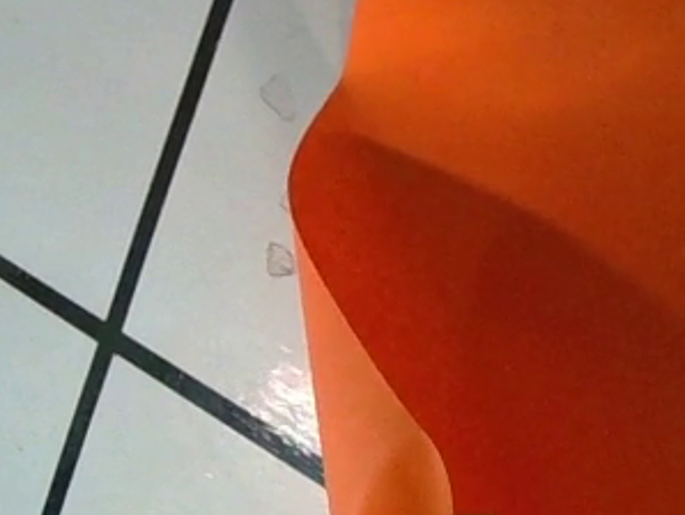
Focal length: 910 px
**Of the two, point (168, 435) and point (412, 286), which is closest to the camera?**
point (412, 286)

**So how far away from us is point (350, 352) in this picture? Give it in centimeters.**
13.2 centimetres

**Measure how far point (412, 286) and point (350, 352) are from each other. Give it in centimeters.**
1.3 centimetres

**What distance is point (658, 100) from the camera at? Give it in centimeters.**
11.5 centimetres

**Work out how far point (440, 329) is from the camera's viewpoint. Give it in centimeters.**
13.0 centimetres

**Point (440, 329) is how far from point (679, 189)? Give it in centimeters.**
3.9 centimetres

